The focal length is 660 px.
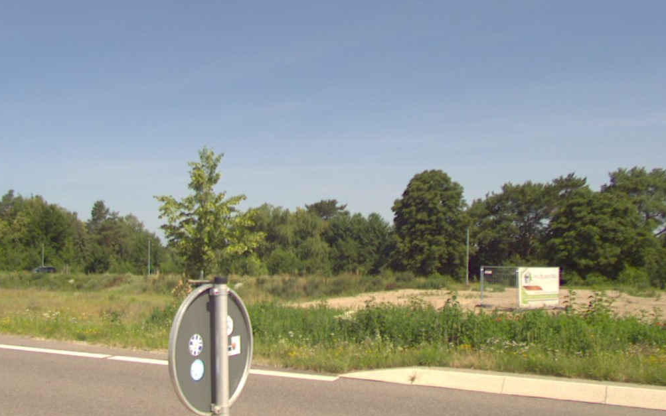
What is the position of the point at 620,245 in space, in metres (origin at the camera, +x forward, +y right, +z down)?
(72.94, 29.37, 3.93)

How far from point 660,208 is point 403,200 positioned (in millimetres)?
27620

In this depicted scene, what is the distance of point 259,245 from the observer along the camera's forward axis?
12.7 m

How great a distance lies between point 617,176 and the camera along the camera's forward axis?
81908 mm

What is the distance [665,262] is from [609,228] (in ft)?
21.1

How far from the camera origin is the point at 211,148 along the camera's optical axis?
13.3 metres

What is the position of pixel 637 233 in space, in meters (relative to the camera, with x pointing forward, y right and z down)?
(72.69, 30.92, 2.70)

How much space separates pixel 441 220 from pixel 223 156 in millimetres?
63895

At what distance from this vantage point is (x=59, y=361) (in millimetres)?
9057

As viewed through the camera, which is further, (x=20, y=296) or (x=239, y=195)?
(x=20, y=296)

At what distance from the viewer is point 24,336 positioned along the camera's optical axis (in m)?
12.1

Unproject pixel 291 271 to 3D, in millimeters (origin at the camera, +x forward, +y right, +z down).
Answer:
(77789, -5053, 7315)

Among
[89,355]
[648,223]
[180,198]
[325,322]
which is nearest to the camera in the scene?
[89,355]

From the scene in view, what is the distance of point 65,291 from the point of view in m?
70.9

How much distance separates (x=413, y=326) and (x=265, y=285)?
43.7 meters

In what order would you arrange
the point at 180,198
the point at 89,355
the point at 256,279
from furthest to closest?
the point at 256,279
the point at 180,198
the point at 89,355

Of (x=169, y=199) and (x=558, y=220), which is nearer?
(x=169, y=199)

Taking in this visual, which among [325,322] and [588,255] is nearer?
[325,322]

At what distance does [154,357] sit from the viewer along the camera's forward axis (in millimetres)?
9678

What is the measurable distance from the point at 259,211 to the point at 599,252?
64.3 metres

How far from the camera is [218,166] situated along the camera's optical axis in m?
13.4

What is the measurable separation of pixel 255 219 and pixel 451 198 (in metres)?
65.2

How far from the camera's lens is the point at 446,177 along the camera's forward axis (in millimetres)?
79085
